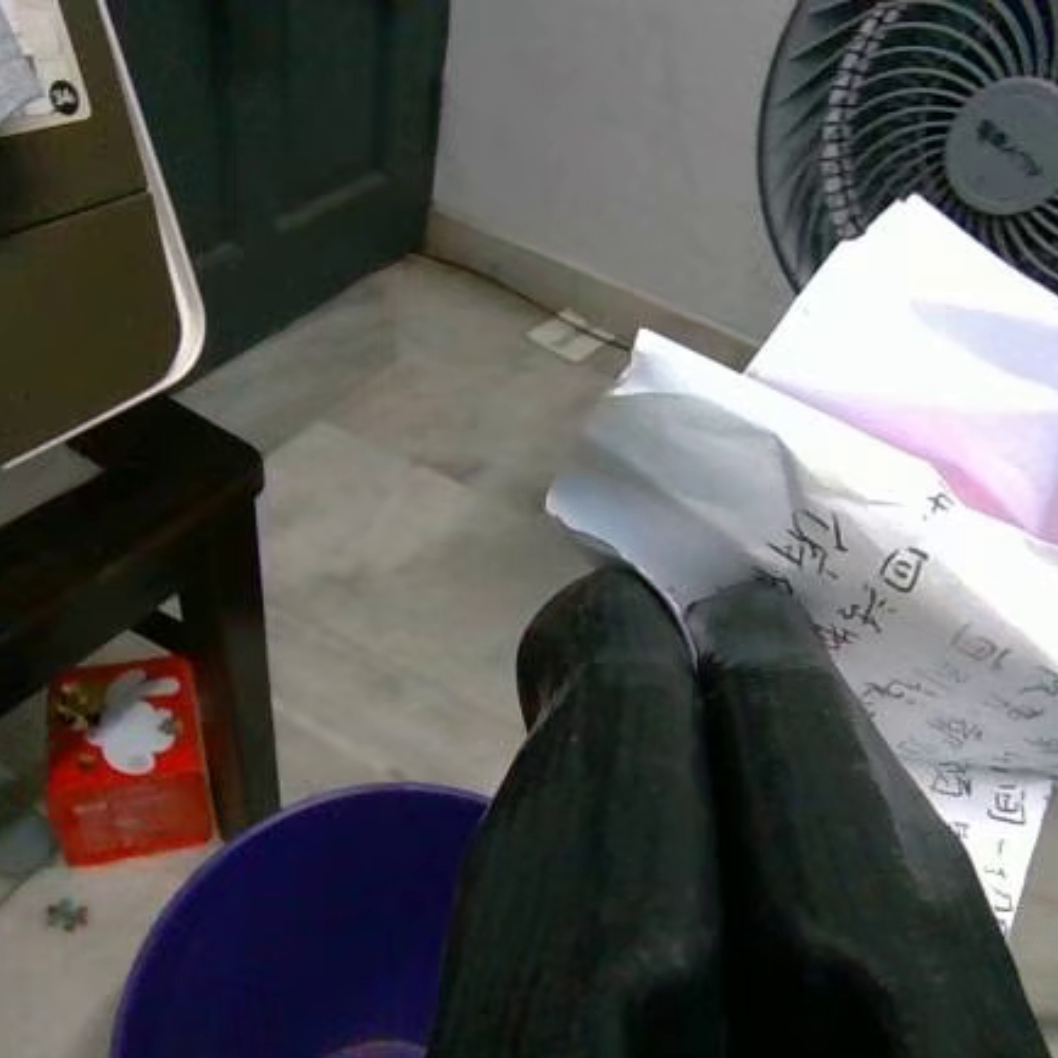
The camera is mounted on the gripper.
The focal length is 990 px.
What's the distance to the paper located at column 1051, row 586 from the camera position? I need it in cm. 9.0 centimeters
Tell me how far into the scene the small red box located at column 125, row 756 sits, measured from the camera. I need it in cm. 76.7 centimeters
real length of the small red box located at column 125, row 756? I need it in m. 0.157 meters
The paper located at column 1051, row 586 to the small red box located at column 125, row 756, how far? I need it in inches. 31.5 inches
